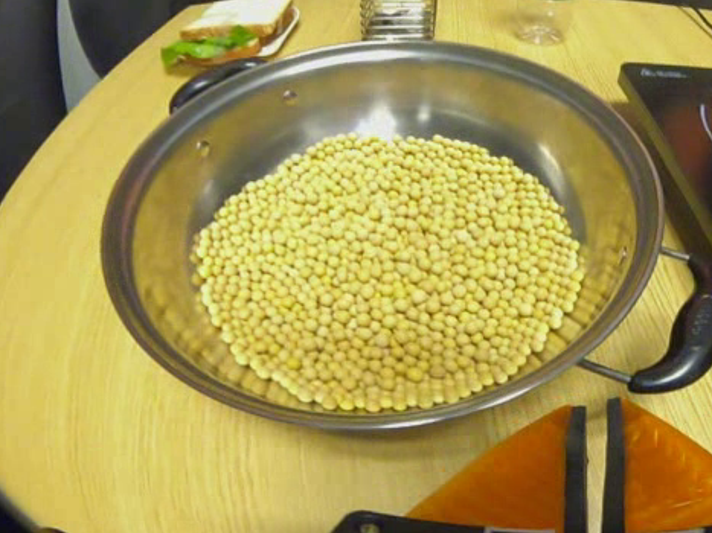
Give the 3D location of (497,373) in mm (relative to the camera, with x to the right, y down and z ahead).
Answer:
(61, 57, 215)

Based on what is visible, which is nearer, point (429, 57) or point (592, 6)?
point (429, 57)

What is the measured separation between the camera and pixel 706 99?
10.57 inches

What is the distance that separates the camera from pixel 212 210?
296mm

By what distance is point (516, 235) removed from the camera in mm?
258

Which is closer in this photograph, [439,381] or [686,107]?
[439,381]

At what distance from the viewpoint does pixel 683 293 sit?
0.763 feet

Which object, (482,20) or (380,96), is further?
(482,20)

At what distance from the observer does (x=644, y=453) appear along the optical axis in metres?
0.110

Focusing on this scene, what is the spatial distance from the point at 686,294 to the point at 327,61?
0.923ft

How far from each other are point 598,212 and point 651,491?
186 millimetres

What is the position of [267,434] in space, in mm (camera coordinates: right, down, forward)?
(-53, 94, 232)

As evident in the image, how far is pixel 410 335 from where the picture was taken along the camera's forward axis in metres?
0.238

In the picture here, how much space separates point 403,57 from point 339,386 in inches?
9.04

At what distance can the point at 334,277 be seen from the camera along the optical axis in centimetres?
26.7

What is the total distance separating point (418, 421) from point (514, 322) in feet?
0.327

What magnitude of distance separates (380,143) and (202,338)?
183mm

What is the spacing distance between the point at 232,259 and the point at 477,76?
7.88 inches

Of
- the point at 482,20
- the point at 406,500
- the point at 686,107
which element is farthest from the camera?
the point at 482,20

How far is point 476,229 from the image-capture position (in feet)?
0.877

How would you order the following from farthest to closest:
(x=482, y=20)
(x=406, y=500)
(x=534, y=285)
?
(x=482, y=20), (x=534, y=285), (x=406, y=500)

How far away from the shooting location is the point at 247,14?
47.3cm

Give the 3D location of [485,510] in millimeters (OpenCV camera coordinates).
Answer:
(22, 66, 100)
